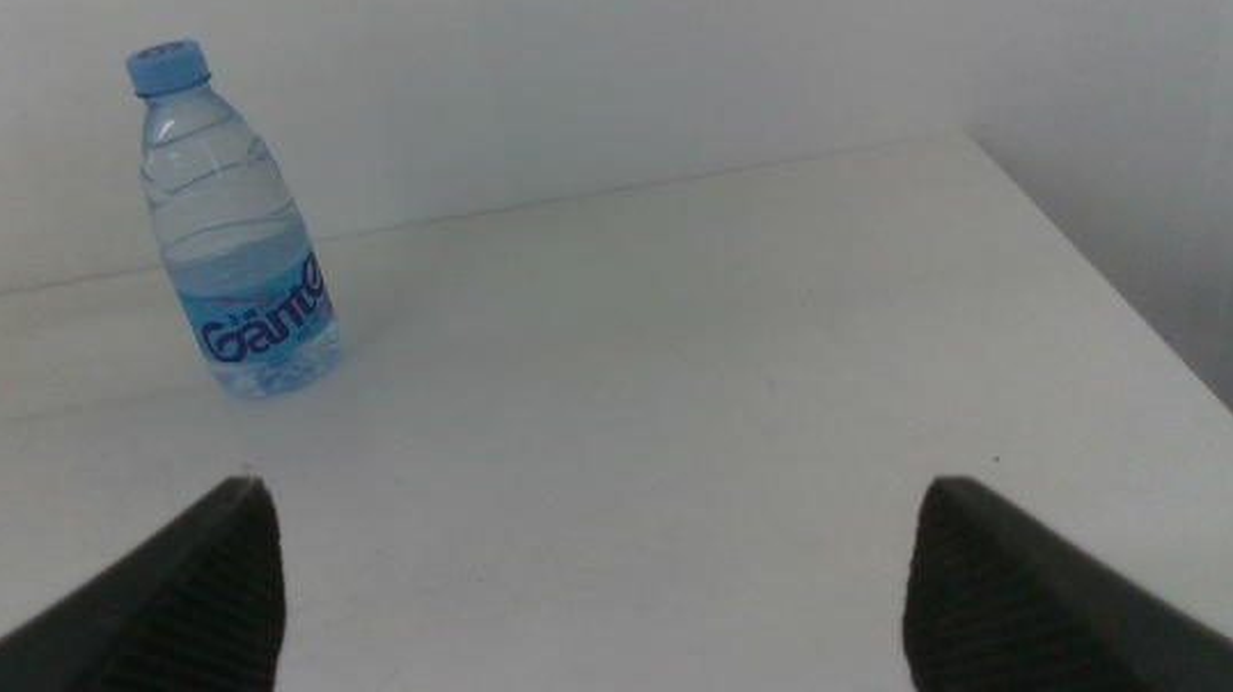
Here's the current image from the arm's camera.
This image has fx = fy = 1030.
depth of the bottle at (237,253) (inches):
18.5
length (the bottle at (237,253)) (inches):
6.6
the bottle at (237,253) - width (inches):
2.4
